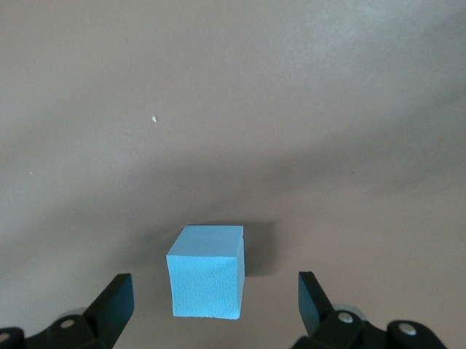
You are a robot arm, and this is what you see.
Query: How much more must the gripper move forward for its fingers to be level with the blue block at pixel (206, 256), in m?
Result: 0.055m.
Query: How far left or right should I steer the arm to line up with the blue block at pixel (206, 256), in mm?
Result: 11mm left.
